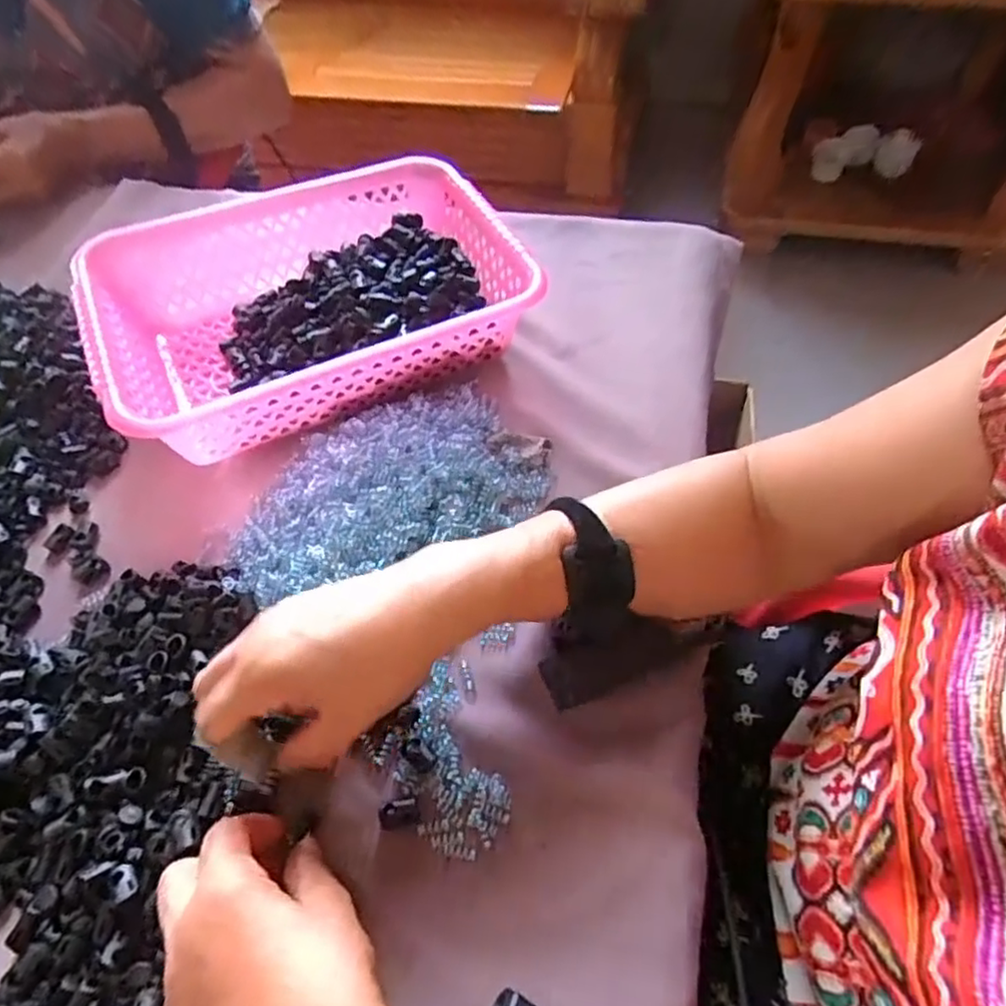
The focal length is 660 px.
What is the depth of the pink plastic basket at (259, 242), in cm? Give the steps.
Opposite edges: (88, 373), (532, 256)
Real size ~ 35.8 cm
Size in pixels = sqrt((532 - 88)**2 + (373 - 256)**2) = 459 px
Depth = focal length * real size / size in pixels = 660 * 35.8 / 459 = 51.5 cm
